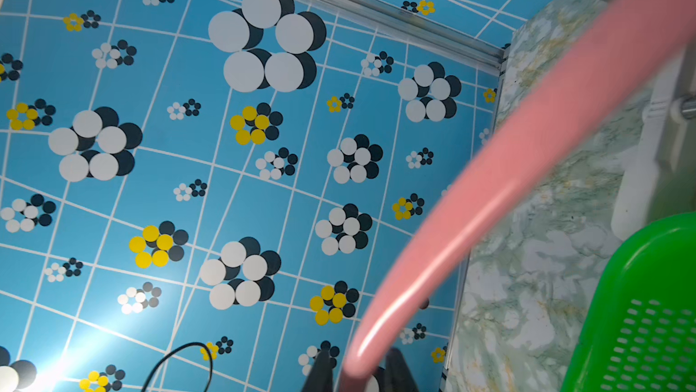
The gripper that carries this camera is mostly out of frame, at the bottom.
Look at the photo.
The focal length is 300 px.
Tell me the sideways distance I'd have to cover to line up with the green basket located at column 674, row 329. Answer in metres.
0.237m right
How much more forward travel do the fingers need to be level with the green basket located at column 674, row 329, in metres?
0.097m
